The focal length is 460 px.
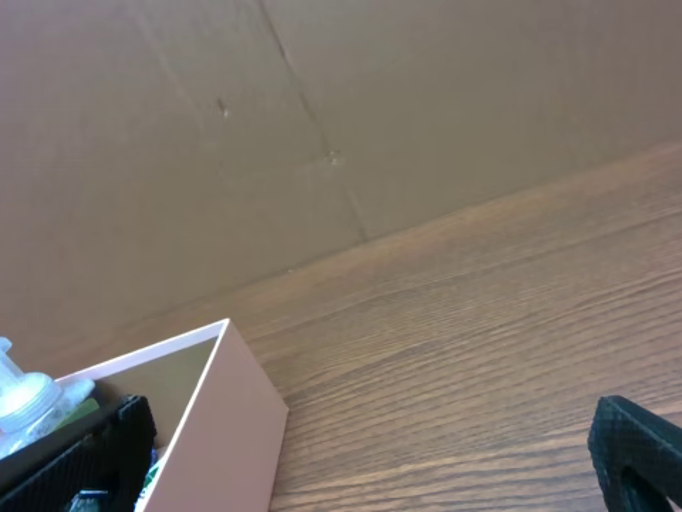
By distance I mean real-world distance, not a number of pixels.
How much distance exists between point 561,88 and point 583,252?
21.7cm

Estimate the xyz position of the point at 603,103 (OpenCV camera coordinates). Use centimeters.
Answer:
(30.6, -17.9, 51.8)

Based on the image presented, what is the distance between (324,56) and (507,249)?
304mm

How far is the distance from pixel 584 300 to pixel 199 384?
0.298 m

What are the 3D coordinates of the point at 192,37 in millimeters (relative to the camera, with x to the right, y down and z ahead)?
(-173, -255, 544)

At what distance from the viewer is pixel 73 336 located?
0.785 meters

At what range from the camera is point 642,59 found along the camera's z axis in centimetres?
49.2

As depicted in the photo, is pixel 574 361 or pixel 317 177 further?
pixel 317 177

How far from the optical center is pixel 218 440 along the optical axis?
0.292m

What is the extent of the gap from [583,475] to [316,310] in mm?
336

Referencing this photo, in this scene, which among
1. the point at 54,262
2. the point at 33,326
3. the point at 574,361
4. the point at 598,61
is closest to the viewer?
the point at 574,361

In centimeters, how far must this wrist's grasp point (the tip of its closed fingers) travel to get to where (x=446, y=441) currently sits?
23.9

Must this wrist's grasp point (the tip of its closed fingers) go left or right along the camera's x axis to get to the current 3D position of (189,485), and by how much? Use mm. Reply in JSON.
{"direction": "left", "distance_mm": 87}

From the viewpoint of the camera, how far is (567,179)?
0.555 meters

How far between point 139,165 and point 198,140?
3.67 inches

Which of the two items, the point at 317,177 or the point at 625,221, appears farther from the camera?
the point at 317,177

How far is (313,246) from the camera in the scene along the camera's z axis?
65.4 centimetres

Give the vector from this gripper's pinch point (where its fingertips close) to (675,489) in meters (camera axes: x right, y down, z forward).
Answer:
(0.046, 0.001, -0.027)

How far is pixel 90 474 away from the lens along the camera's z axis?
0.078 meters

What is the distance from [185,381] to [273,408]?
7.9 centimetres

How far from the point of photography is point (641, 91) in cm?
50.7

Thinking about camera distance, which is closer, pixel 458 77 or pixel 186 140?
pixel 458 77

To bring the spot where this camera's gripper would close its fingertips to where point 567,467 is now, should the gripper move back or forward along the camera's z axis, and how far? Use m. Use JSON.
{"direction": "forward", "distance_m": 0.160}

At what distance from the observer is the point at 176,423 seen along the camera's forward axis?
41.8cm

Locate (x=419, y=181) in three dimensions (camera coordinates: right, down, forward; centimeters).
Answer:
(10.2, -9.6, 59.1)

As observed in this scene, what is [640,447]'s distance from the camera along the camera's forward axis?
76 mm

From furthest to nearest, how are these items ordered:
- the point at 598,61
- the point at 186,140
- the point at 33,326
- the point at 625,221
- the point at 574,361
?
1. the point at 33,326
2. the point at 186,140
3. the point at 598,61
4. the point at 625,221
5. the point at 574,361
